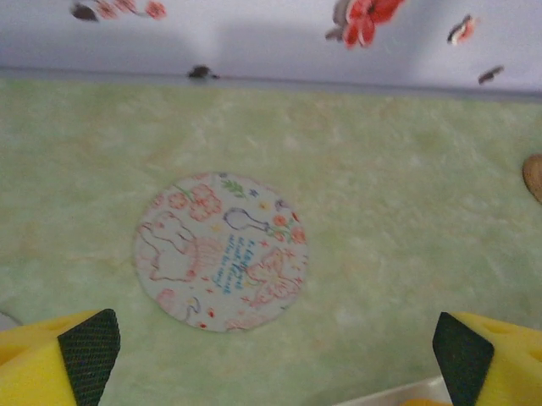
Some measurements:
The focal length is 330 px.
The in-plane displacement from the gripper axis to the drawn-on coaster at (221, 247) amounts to 6 cm to the left and 14 cm down.
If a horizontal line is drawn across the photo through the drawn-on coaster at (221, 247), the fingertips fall below it.
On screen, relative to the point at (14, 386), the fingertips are higher.
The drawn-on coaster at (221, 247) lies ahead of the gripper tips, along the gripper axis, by 22 cm.
